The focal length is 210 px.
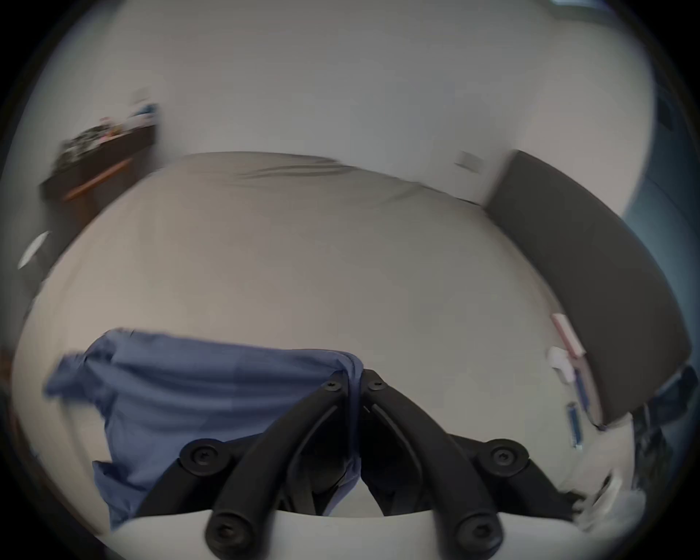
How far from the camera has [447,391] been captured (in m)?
0.320

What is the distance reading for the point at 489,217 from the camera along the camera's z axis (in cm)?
98.3

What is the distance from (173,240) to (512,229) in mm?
1336

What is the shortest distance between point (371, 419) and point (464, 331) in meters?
0.452

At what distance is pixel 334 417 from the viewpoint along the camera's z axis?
0.076 m

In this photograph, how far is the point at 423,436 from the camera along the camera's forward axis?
0.174 ft

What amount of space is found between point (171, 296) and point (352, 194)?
0.729m

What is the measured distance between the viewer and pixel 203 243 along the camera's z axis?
0.393 m

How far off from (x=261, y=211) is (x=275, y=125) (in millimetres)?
678

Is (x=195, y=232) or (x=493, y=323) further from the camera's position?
(x=493, y=323)

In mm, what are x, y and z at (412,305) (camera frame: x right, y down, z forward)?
(139, 55, 451)

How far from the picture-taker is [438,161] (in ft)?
3.554

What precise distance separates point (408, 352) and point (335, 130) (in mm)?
1086

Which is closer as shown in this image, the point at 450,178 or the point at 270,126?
the point at 270,126

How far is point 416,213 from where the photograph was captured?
86.4 centimetres

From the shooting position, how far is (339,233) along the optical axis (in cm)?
56.7

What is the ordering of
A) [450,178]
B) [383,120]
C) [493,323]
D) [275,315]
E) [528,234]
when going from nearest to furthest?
[275,315] → [493,323] → [528,234] → [383,120] → [450,178]

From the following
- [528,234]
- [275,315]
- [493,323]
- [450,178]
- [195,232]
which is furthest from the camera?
[450,178]

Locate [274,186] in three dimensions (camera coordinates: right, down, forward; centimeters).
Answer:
(-27.7, -34.5, 67.6)

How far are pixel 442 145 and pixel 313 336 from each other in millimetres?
1285

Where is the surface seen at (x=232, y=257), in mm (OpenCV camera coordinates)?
(-252, -50, 395)

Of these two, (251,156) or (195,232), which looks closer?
(195,232)

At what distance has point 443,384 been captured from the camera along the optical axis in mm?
329
